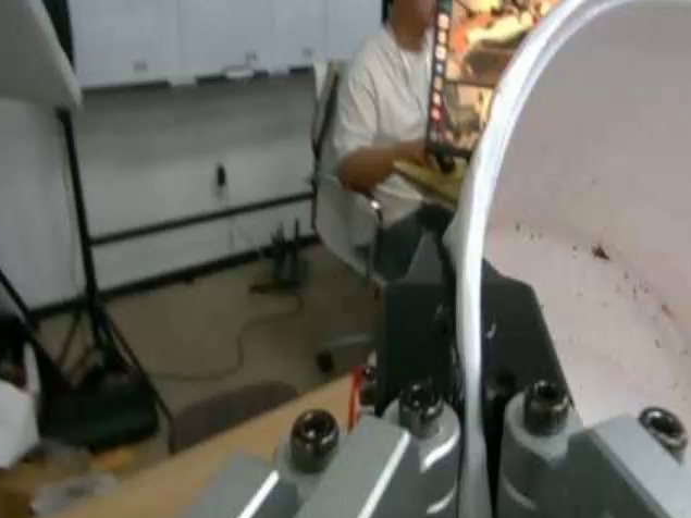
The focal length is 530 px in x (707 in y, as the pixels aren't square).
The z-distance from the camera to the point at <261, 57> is 2741 mm.
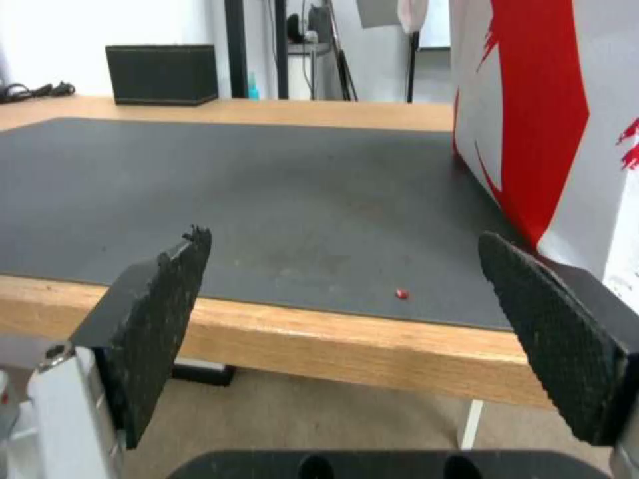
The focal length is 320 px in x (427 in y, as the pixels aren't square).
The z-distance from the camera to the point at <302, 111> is 678 mm.
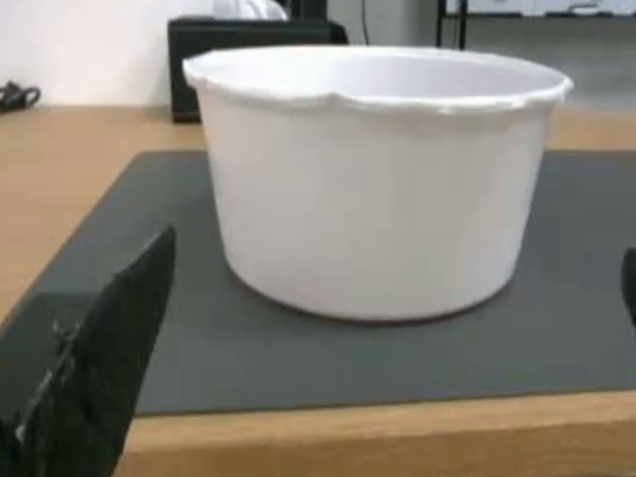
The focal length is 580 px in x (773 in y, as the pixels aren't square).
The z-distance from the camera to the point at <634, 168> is 608 mm.
